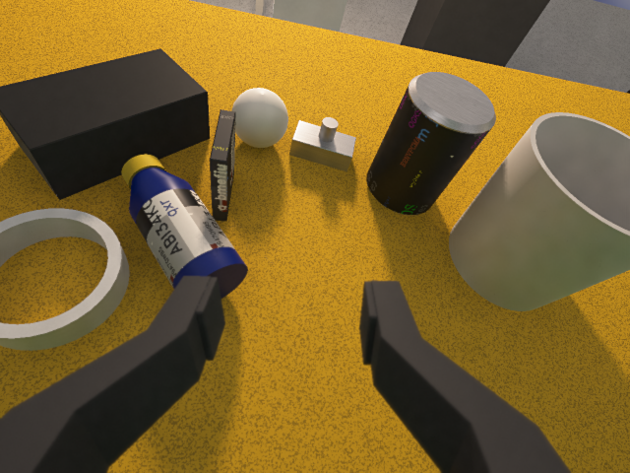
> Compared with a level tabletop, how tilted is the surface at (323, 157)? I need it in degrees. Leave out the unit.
90
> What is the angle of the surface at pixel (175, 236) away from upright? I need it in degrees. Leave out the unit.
67
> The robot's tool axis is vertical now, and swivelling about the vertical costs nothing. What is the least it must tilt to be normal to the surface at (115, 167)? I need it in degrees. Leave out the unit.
90
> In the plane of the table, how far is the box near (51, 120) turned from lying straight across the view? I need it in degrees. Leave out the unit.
44
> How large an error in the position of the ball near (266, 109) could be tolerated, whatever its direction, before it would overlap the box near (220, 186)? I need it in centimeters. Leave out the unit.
3
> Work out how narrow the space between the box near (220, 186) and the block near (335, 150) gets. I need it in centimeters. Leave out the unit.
6
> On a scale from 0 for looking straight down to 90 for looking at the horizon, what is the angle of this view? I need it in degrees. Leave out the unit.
36
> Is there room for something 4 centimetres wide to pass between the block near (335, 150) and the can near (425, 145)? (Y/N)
N
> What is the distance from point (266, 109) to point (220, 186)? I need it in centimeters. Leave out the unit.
10
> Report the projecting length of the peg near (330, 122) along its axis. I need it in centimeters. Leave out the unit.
2
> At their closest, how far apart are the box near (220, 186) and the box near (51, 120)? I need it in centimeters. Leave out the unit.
4
